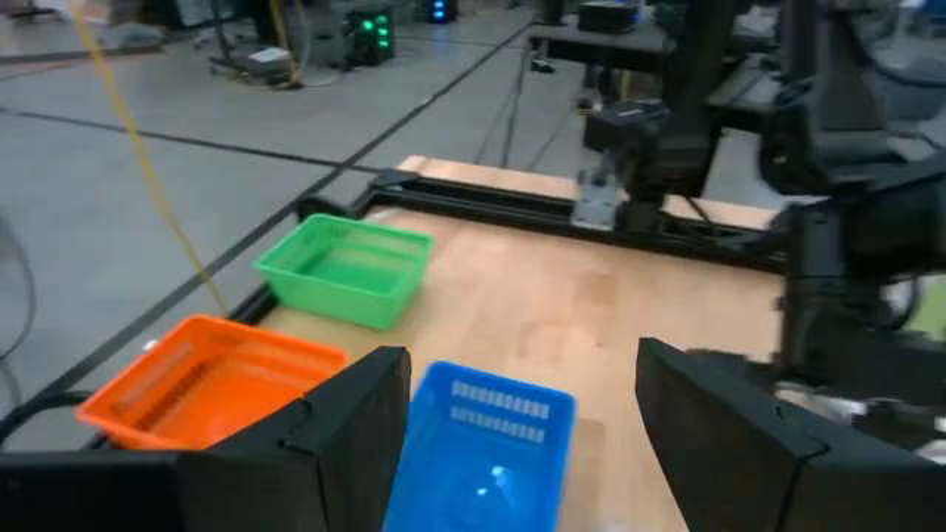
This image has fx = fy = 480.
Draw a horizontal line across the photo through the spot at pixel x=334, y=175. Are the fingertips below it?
yes

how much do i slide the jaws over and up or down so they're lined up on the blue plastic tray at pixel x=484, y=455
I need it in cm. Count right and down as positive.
-0.5, 20.3

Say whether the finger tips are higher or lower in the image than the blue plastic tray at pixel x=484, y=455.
higher

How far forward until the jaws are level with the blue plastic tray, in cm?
19.9

